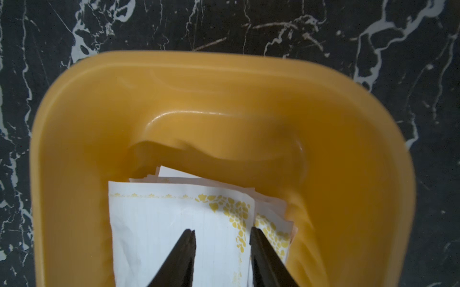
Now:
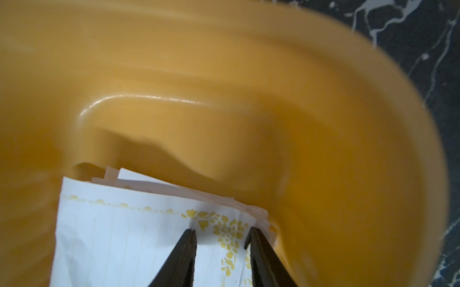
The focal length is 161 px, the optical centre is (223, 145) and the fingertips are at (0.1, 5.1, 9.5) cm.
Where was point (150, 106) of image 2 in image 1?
[195, 118]
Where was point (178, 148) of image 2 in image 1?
[214, 149]
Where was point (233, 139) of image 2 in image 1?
[257, 142]
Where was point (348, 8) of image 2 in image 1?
[353, 34]
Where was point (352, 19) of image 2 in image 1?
[357, 42]
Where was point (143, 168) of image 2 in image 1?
[187, 165]
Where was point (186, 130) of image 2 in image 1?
[220, 135]
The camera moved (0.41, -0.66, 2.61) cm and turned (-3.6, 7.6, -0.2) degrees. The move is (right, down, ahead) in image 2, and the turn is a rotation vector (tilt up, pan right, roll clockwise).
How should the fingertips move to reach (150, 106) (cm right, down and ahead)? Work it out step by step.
In image 1: (195, 118)
Lens distortion: small
Corrected for the turn = (195, 118) rotated by (3.6, -7.6, 0.2) degrees = (172, 106)
Shift in x = 172 − 150 = 22 px
Pixels from centre = 172 − 223 = -51 px
Depth = (focal length × move right − pixels from centre × move ahead) / shift = (161 × 0.41 − (-51) × 2.61) / 22 = (66.01 − (-133.11)) / 22 = 199.12 / 22 = 9.1 cm
Right of the camera ≈ -4.1 cm
Down from the camera ≈ -2.0 cm
From the fingertips = (right, down, depth) − fingertips = (-4.1, -2.0, 9.1) − (0.1, 5.1, 9.5) = (-4.2, -7.1, -0.4) cm
Is that point where the fingertips would close? no
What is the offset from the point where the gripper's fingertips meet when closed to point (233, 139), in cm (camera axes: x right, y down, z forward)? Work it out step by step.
In image 1: (257, 142)
Lens distortion: small
Corrected for the turn = (257, 142) rotated by (3.6, -7.6, 0.2) degrees = (235, 132)
Shift in y = 132 − 139 = -7 px, too small to triangulate
Estimated depth ≈ 9.3 cm
Right of the camera = (x − centre x) × depth / focal length = (233 − 223) × 9.3 / 161 = 0.6 cm
Down from the camera = (y − centre y) × depth / focal length = (139 − 145) × 9.3 / 161 = -0.3 cm
From the fingertips = (right, down, depth) − fingertips = (0.6, -0.3, 9.3) − (0.1, 5.1, 9.5) = (0.5, -5.4, -0.2) cm
Is that point where the fingertips would close? no
